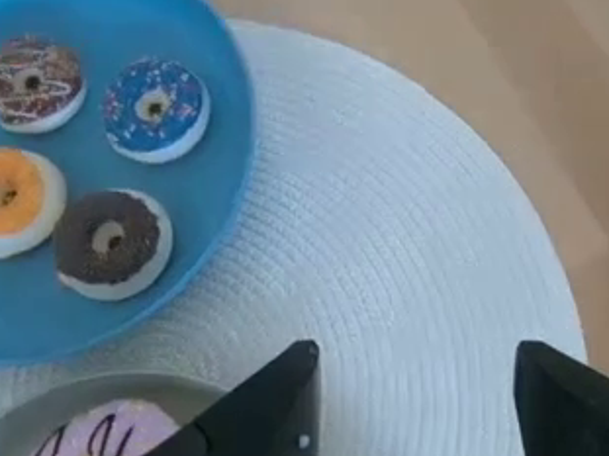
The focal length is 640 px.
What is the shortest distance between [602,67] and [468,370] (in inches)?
6.64

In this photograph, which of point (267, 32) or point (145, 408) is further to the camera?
point (267, 32)

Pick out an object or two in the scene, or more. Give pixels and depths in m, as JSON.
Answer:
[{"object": "pink donut", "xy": [108, 451], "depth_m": 0.225}]

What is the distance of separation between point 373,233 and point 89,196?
0.128m

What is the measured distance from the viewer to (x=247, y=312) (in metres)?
0.285

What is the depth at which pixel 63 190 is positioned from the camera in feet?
0.994

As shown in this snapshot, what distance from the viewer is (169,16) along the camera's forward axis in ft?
1.050

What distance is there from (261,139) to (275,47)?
0.052 meters

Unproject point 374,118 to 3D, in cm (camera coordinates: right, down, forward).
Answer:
(3.5, -5.3, 31.2)

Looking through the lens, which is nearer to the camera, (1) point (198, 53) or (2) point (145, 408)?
(2) point (145, 408)

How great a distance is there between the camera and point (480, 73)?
12.42 inches

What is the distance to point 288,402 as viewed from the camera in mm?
82

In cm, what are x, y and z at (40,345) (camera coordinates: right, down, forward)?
(-11.2, 5.1, 27.8)

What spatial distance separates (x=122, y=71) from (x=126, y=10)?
33 millimetres

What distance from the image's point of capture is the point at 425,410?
26.1 cm

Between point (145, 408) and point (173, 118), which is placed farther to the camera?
point (173, 118)

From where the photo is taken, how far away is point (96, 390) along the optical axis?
10.45 inches

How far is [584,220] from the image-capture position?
0.284 meters
